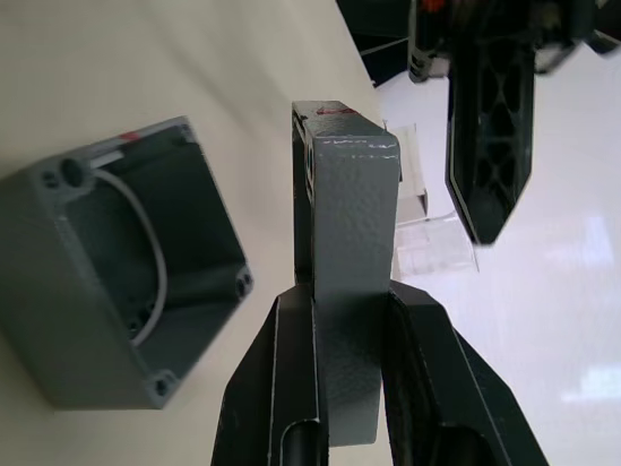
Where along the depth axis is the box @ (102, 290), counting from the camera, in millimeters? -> ~112mm
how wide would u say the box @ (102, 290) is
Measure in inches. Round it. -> ~3in
